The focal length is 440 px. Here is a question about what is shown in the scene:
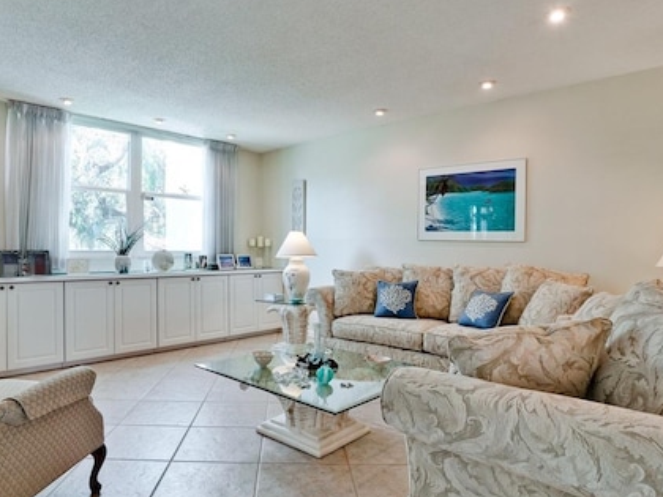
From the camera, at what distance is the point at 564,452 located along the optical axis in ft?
3.32

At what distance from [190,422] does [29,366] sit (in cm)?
195

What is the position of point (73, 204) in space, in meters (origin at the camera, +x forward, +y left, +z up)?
(4.40, 2.73, 0.47)

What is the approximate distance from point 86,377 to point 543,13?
9.80ft

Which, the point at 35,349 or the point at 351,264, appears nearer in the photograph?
the point at 35,349

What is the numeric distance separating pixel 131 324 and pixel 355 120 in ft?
10.4

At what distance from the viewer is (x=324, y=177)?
17.9 ft

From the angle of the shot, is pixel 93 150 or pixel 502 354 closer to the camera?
pixel 502 354

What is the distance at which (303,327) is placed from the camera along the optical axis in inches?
171

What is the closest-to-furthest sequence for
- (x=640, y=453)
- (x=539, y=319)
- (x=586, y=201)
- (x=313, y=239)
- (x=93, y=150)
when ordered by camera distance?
(x=640, y=453)
(x=539, y=319)
(x=586, y=201)
(x=93, y=150)
(x=313, y=239)

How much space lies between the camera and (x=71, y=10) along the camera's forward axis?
7.64ft

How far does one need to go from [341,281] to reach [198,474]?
234cm

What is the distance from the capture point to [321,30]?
8.72ft

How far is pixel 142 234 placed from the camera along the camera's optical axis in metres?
4.92

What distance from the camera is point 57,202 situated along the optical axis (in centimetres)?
412

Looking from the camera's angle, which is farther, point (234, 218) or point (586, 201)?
point (234, 218)

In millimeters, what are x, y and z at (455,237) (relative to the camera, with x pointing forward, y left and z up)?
(4367, -1200, 109)

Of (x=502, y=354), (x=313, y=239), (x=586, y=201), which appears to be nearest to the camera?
(x=502, y=354)

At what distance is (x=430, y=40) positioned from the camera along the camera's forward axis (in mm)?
2826

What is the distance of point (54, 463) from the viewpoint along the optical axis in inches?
63.8

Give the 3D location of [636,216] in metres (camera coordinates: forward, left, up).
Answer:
(3.49, -2.31, 0.24)

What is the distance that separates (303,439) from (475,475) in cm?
140

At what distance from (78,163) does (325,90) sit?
2.77 meters
